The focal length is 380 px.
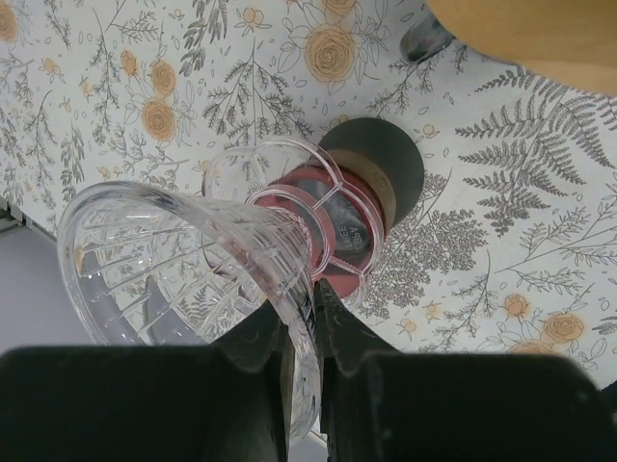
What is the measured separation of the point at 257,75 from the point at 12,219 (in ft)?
1.600

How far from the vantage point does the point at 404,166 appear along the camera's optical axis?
0.871 feet

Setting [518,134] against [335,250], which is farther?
[518,134]

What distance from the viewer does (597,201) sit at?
255 millimetres

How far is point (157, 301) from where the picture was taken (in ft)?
0.562

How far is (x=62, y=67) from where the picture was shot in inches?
14.92

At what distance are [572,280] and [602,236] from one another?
40mm

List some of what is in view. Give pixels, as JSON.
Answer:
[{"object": "clear ribbed dripper", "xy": [184, 279]}]

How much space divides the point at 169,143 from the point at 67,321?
317 millimetres

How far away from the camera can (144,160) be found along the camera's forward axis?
38.9 centimetres

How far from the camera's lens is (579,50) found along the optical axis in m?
0.095

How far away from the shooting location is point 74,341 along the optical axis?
49.6 cm

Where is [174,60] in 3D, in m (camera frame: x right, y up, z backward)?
(-0.120, 0.154, -0.329)

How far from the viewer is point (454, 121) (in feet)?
0.878

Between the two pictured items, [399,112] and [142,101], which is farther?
[142,101]

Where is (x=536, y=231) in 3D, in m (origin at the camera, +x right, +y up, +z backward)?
(0.169, 0.002, -0.278)

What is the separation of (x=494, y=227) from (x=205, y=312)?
0.735 ft

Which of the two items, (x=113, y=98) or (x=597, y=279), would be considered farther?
(x=113, y=98)
